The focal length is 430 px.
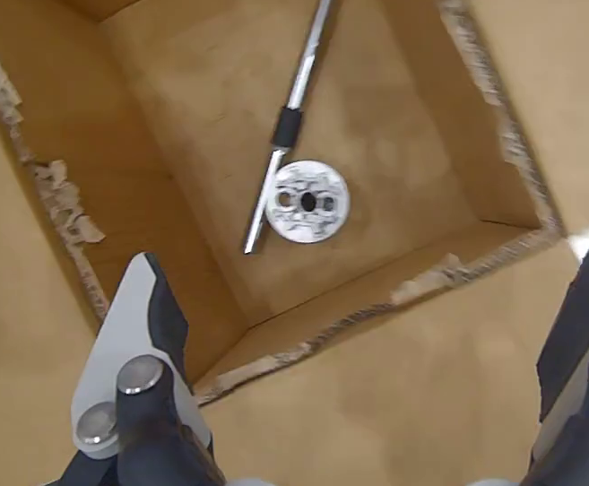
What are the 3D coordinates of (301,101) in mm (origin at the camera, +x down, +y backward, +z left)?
(-109, -353, -2)

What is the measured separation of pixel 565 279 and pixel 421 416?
0.09m

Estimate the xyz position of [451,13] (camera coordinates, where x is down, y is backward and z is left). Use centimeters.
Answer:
(-10.9, -19.5, -7.3)

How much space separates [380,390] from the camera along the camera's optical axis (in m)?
0.21

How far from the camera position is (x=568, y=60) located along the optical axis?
0.18 meters

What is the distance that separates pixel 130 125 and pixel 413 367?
0.28 metres

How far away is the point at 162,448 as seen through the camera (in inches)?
3.12

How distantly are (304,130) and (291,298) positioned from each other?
142 millimetres

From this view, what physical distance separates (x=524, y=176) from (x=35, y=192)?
0.814ft

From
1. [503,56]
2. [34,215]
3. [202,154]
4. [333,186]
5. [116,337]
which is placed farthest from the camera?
[202,154]

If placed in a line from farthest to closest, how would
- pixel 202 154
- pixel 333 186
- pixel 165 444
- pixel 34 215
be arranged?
pixel 202 154, pixel 333 186, pixel 34 215, pixel 165 444

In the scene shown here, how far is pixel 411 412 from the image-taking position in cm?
20.5

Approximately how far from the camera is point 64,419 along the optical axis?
0.820 feet

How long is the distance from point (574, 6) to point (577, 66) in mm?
29

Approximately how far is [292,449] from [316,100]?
0.26m

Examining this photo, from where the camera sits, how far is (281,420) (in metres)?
0.22

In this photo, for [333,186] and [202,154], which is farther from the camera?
[202,154]

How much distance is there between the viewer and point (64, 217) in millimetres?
257

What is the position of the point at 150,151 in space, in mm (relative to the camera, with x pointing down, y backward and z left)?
(-70, -376, 117)

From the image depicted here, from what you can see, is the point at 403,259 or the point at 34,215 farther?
the point at 403,259

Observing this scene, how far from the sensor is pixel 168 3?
0.38 m

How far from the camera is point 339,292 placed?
1.114ft

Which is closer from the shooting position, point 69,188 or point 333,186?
point 69,188
